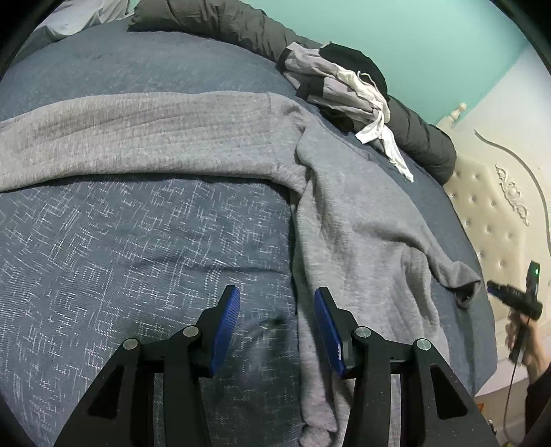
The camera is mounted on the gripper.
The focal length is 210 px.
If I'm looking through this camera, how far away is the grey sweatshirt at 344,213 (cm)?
It's roughly 22.8cm from the lens.
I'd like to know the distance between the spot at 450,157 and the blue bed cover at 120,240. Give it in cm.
It comes to 136.6cm.
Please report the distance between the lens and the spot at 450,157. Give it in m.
About 0.829m.
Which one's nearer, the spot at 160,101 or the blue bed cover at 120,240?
Looks like the blue bed cover at 120,240.
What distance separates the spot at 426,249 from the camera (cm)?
About 35.4cm from the camera.
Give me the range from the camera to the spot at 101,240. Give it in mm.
Approximately 123mm.
